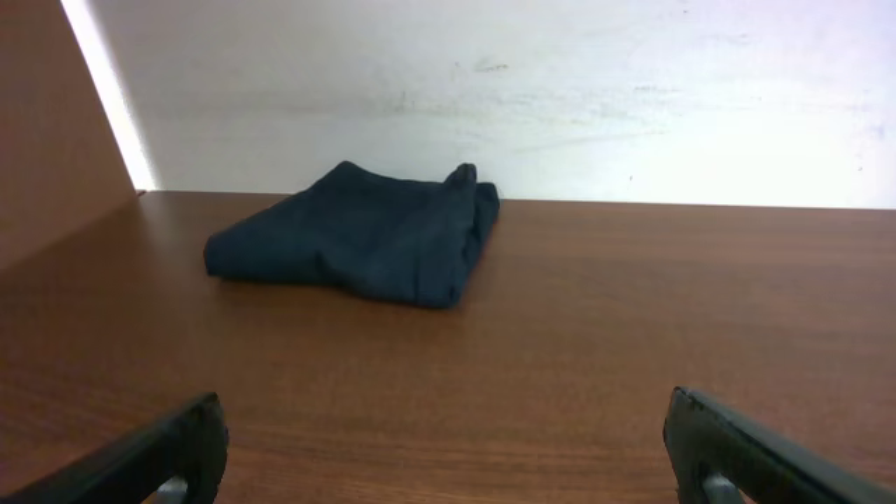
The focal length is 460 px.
Looking at this frame, should the TCP go left to align with the dark cloth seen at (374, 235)? (yes/no) Yes.
fingertips to the dark cloth, forward component along the gripper's axis only (centimeters)? Leave out the unit. 36.4
